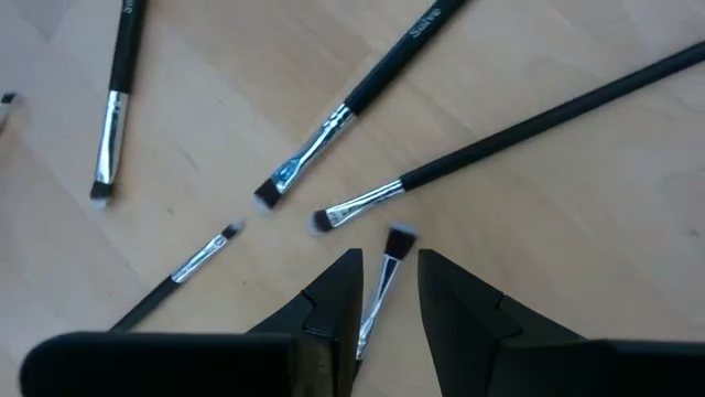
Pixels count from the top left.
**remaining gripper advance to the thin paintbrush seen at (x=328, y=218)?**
0.031 meters from the fingertips.

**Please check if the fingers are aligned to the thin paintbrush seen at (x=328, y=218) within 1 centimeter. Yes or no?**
no

